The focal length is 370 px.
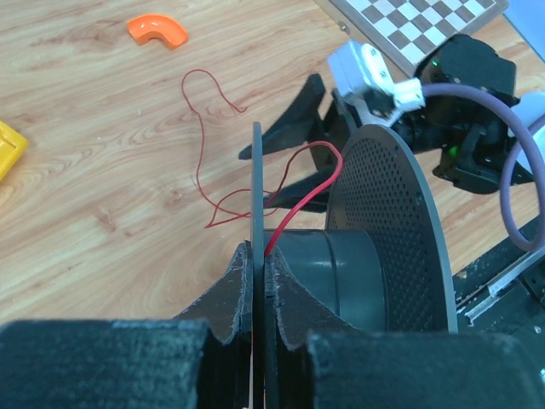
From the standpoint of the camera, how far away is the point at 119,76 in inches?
20.40

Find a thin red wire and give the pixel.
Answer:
(200, 162)

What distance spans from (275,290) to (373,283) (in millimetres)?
81

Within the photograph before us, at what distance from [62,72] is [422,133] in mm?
477

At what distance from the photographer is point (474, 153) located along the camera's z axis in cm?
34.9

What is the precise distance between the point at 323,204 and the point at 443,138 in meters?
0.130

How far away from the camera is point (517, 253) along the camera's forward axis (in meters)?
0.548

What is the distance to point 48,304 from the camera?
1.341 ft

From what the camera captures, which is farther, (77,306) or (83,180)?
(83,180)

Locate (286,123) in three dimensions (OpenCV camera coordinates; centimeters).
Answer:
(1.3, -7.8, 35.7)

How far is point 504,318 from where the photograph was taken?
1.629ft

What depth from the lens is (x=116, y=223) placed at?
452 mm

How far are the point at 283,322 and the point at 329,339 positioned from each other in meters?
0.041

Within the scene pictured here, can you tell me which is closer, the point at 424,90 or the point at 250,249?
the point at 250,249

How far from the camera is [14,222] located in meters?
0.430

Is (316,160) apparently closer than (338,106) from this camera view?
No

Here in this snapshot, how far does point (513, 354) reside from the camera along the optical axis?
34mm

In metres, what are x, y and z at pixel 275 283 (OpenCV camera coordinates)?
(0.001, 0.022, 0.101)
